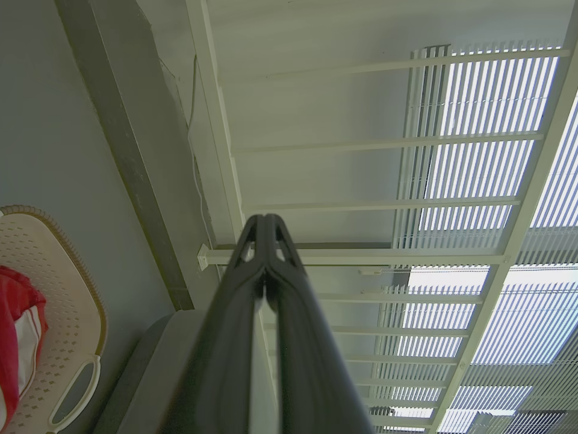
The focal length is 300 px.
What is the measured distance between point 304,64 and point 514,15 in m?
0.540

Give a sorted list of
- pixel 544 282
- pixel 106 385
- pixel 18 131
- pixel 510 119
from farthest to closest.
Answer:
pixel 544 282 > pixel 510 119 > pixel 106 385 > pixel 18 131

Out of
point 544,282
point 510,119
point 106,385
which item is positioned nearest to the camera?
point 106,385

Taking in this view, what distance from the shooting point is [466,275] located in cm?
107.7

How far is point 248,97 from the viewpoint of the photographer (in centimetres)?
93.6

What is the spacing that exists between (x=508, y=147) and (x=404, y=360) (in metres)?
0.878

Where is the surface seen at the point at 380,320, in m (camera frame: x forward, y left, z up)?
(1.194, -0.350, -0.399)

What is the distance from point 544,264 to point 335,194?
32.21 inches

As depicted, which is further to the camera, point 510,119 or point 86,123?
point 510,119

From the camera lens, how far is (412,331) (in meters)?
1.187

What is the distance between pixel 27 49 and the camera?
1.391ft

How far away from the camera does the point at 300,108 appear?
0.952 m

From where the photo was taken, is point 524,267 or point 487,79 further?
point 524,267

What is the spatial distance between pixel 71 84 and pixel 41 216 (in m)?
0.355

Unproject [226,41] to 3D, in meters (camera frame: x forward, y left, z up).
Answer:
(0.793, 0.176, 0.496)

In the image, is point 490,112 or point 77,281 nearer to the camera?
point 77,281

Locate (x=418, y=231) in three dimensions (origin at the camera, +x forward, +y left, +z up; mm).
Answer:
(1054, -437, -49)

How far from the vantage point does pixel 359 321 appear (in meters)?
1.223

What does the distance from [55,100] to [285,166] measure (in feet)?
2.314

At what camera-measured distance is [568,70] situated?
0.666 meters

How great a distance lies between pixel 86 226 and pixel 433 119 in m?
0.945

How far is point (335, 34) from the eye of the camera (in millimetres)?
798

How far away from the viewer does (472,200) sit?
88.0cm
